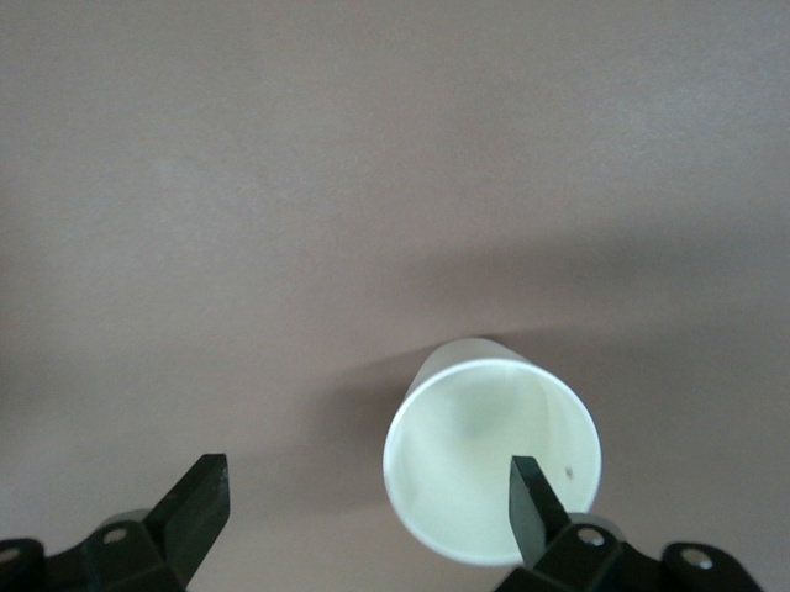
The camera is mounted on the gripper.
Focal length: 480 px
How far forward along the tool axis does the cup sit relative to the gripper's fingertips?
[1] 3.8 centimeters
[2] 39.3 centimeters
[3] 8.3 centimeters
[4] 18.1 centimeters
3
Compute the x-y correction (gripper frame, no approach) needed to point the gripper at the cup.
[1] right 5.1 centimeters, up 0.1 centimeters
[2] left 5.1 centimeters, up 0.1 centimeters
1
